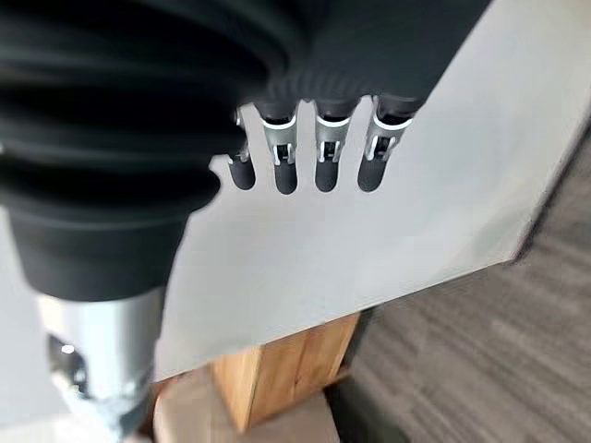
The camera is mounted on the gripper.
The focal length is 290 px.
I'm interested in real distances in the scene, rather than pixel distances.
Straight-line distance, the point at (251, 400) to the point at (369, 176)?
about 61 cm
For this image, is the point at (407, 90) less than 4.2 cm away from the camera? Return a boolean.
false
What depth does the camera see the point at (171, 246) at?
about 7 cm
Would you say the point at (340, 116) or the point at (143, 346) is farther from the camera?
the point at (340, 116)
Given the point at (369, 176) and the point at (419, 424), return the one farther from the camera.
the point at (419, 424)
I want to know how far the point at (407, 90) is from the point at (143, 346).
about 10 cm
What's the range from the camera to the point at (251, 400)?
about 63 cm
